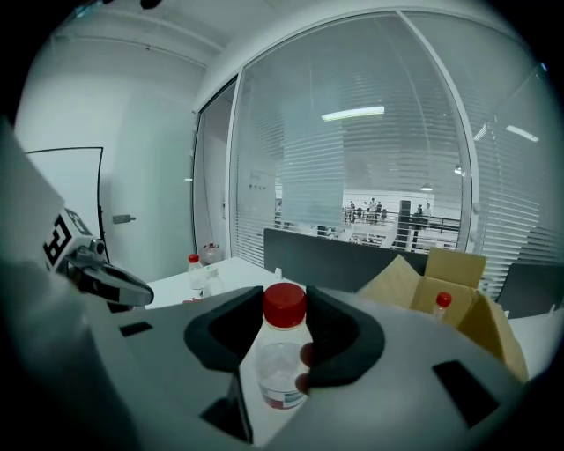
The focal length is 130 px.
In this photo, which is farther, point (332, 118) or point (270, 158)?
point (270, 158)

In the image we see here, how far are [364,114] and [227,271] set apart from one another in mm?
1010

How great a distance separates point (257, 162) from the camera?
767mm

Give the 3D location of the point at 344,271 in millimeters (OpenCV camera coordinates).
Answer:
(236, 198, 471)

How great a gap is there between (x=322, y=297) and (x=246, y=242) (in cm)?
85.9

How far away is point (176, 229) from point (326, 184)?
168.0 centimetres

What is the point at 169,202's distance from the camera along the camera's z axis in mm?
1237

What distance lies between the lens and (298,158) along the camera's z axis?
61.6 centimetres

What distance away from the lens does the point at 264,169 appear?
0.742m

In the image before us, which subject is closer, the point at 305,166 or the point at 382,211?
the point at 382,211

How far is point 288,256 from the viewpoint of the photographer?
0.617 m

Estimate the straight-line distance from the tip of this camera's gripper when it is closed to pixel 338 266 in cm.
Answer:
45.5

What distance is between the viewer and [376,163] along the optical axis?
421 millimetres

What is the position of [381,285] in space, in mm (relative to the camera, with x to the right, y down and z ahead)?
(177, 118, 195)

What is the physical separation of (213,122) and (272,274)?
241.6cm

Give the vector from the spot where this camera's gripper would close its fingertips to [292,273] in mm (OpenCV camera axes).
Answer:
(49, 202, 510)

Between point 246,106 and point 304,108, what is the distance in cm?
52.7

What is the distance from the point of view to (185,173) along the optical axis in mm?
1360

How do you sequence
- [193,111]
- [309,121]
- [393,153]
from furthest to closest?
[193,111], [309,121], [393,153]

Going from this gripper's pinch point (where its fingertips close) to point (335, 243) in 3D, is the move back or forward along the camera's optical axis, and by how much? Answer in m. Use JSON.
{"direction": "forward", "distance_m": 0.378}

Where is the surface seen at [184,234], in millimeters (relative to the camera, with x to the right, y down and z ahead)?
(-1232, 172, 1427)

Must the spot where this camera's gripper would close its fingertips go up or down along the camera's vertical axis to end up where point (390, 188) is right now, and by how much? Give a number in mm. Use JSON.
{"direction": "up", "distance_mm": 171}

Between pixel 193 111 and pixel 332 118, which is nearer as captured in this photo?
pixel 332 118

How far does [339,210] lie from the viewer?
0.536 m

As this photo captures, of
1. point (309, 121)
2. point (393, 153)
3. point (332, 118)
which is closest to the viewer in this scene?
point (393, 153)

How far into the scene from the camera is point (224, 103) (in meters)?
1.781

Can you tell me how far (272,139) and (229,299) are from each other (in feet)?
2.629
